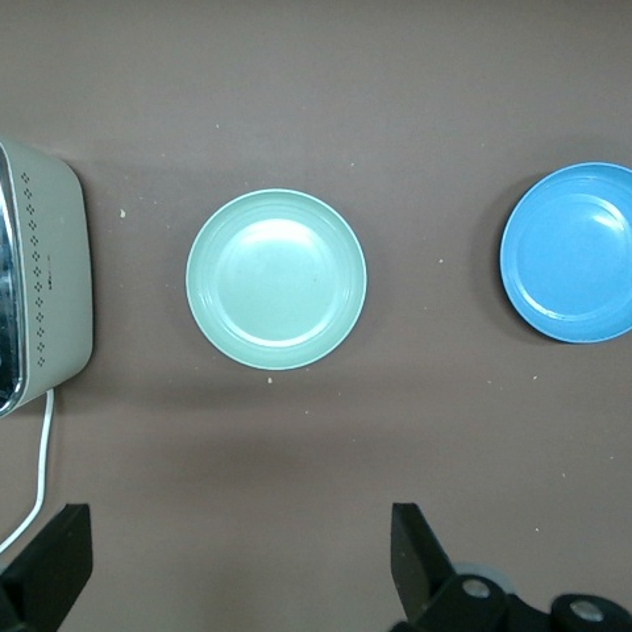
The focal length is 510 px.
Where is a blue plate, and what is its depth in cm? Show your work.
Pixel: (589, 256)
Endpoints: (589, 163), (589, 341)
Size in pixels = 341 − 163 = 178 px
Physical size ≈ 19.6 cm
Depth = focal length × physical size ÷ size in pixels = 510 × 19.6 ÷ 178 = 56.2 cm
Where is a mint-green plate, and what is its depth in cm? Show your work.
Pixel: (275, 269)
Endpoints: (186, 279), (365, 279)
Size in pixels = 365 − 186 = 179 px
Physical size ≈ 19.7 cm
Depth = focal length × physical size ÷ size in pixels = 510 × 19.7 ÷ 179 = 56.1 cm
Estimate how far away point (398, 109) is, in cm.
56.1
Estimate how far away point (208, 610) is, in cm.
63.5
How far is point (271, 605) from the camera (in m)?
0.634
